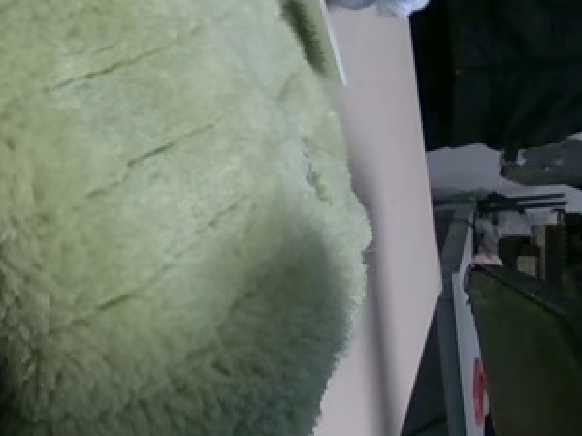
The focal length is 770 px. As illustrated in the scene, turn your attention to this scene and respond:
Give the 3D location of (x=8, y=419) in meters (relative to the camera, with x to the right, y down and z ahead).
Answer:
(-0.036, 0.026, 0.095)

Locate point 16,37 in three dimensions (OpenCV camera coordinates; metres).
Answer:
(-0.035, -0.023, 0.093)

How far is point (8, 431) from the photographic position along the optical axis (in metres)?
0.096

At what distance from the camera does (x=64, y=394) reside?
0.096 m

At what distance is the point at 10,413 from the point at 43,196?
0.029 meters

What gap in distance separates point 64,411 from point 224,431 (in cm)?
2.5

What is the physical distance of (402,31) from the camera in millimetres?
720

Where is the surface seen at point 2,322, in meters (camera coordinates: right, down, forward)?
(-0.035, 0.013, 0.090)

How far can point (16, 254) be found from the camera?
9.1 cm

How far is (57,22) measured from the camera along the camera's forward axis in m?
0.097

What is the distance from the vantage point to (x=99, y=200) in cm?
9.7

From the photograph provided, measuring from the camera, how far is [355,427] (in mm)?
439

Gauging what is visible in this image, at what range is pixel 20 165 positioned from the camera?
0.297ft

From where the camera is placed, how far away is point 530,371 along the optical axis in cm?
10.5
